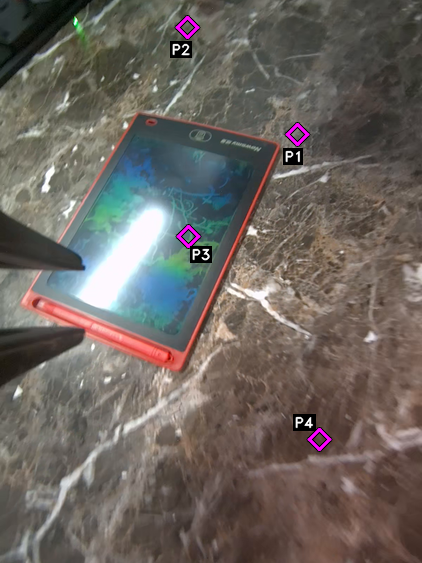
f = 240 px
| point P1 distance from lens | 244 mm |
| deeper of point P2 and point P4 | point P2 |
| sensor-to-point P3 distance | 210 mm |
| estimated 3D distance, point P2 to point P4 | 451 mm |
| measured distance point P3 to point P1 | 148 mm |
